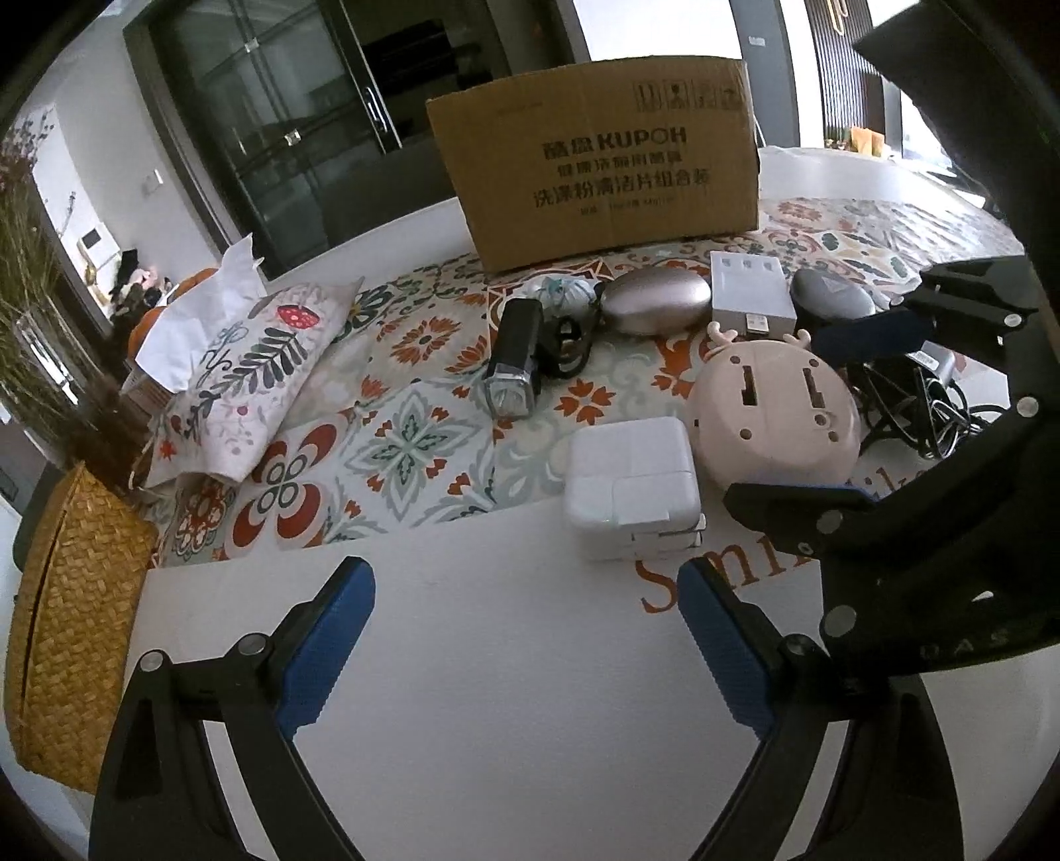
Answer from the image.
1. Determine the physical width of the white cube charger located at [631, 497]. (Unit: cm)
4.3cm
2. I'm trying to figure out if the white cube charger located at [631, 497] or the floral tissue pouch is closer to the camera. Which?
The white cube charger
3. please estimate depth for the cardboard box located at [568, 159]
(Unit: cm)
22.4cm
